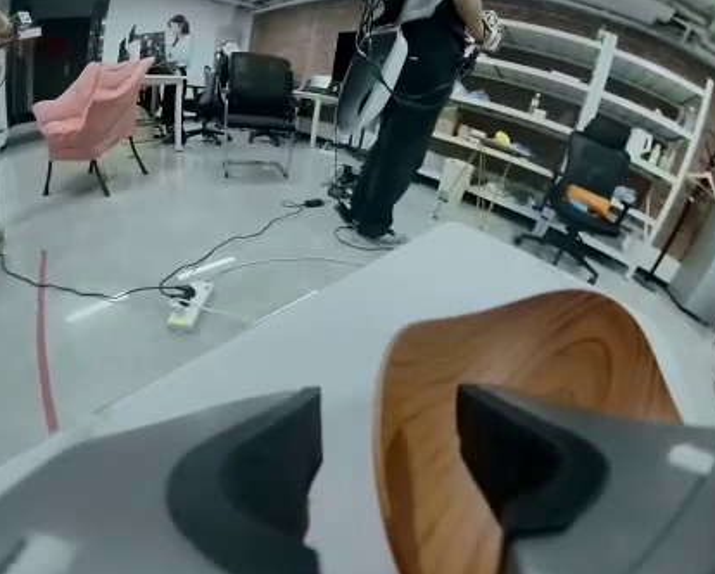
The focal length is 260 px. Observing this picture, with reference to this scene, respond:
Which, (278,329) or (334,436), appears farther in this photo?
(278,329)

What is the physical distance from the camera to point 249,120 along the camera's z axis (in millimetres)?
1598

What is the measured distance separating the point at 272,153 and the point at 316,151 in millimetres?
708

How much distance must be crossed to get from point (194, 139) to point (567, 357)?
13.079 ft

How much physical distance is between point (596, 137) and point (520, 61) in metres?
1.474

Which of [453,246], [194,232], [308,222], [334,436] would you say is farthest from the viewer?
[308,222]

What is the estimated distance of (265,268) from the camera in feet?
3.282

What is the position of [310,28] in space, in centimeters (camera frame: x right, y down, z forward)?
(-96.8, -440.1, 325.7)

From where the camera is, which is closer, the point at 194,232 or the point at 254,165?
the point at 194,232

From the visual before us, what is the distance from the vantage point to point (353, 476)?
0.140 meters

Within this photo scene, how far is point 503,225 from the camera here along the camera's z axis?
80.15 inches

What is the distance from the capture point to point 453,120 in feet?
7.106

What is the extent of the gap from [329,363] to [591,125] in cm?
236.2

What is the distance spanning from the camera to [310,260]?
1100 millimetres

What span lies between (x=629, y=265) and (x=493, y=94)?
2314 millimetres

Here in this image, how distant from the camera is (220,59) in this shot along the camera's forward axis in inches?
82.83

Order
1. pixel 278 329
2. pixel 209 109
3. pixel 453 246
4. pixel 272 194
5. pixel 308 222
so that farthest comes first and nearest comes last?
pixel 209 109 → pixel 272 194 → pixel 308 222 → pixel 453 246 → pixel 278 329

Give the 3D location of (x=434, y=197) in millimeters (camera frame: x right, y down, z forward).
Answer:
(722, -841, 2296)

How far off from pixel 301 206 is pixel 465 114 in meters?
2.320

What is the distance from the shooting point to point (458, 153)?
2.600m

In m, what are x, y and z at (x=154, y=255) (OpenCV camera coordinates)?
(-0.828, -0.111, 0.932)

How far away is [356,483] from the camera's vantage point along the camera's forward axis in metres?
0.137

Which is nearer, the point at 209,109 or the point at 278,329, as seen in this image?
the point at 278,329
